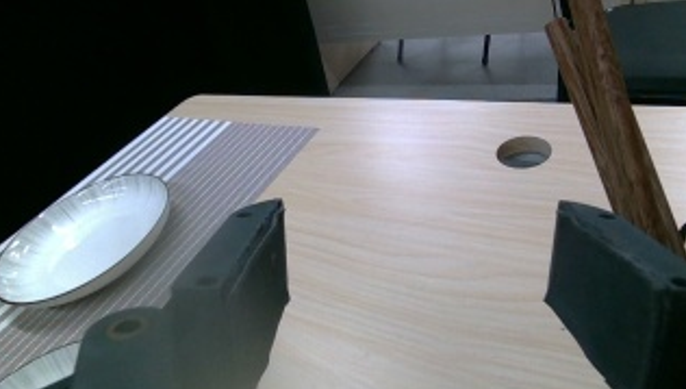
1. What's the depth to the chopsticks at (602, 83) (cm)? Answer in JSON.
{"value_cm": 13.8}
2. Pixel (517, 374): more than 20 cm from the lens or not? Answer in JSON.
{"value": true}
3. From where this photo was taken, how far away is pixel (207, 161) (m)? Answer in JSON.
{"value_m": 0.589}
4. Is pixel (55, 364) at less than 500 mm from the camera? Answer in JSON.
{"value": true}
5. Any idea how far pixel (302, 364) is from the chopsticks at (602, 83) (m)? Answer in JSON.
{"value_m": 0.265}
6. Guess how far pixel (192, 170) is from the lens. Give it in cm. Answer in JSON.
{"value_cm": 58.4}
